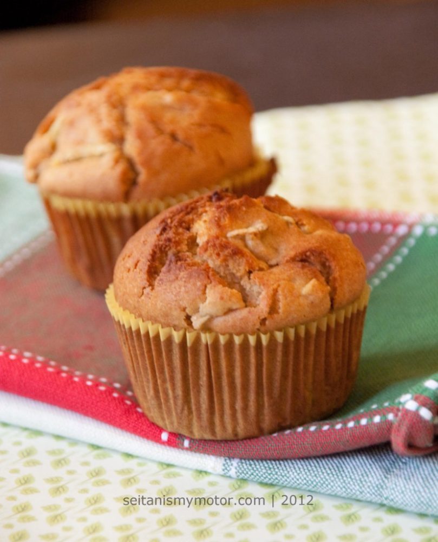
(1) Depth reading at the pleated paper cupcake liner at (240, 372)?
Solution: The camera sees the pleated paper cupcake liner at (240, 372) at a depth of 344 mm.
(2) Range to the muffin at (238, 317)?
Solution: The z-distance from the camera to the muffin at (238, 317) is 337 mm.
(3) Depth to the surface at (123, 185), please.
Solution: The scene depth at the surface at (123, 185) is 433 mm.
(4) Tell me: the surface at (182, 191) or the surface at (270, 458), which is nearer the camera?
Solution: Comparing the surface at (182, 191) and the surface at (270, 458), the smaller distance from the camera belongs to the surface at (270, 458).
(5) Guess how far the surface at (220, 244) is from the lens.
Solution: Measured from the camera, the surface at (220, 244) is 346 mm away.
